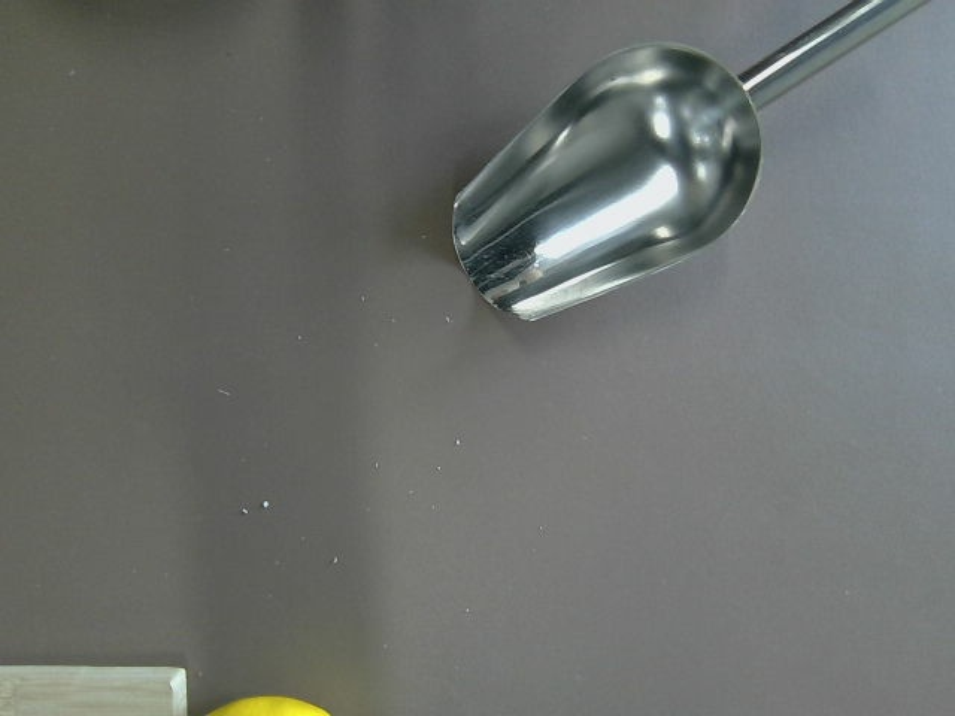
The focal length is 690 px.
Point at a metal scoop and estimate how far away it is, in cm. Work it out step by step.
Pixel: (612, 179)
Endpoints: (614, 54), (750, 196)
Size in pixels = √((750 − 614)² + (196 − 54)²) = 197 px
Real size ≈ 8.8 cm
Depth = focal length × real size / size in pixels = 690 × 8.8 / 197 = 30.8 cm
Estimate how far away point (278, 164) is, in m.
0.34
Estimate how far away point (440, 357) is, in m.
0.35
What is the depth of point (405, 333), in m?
0.35
